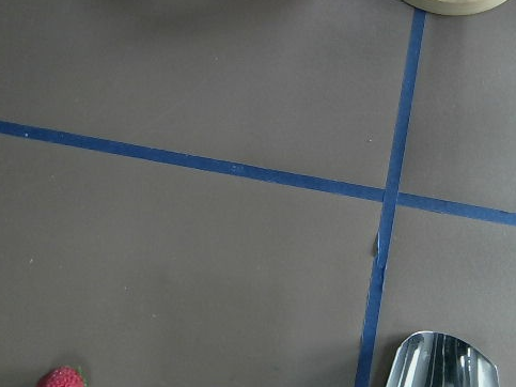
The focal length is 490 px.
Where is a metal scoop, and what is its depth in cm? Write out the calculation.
Pixel: (442, 381)
Opposite edges: (389, 377), (497, 377)
Span in pixels = 497 - 389 = 108 px
Physical span ≈ 7.8 cm
Depth = focal length * physical span / span in pixels = 490 * 7.8 / 108 = 35.4 cm
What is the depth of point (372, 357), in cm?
36.1
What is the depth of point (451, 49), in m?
0.404
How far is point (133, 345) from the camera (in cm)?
36.0
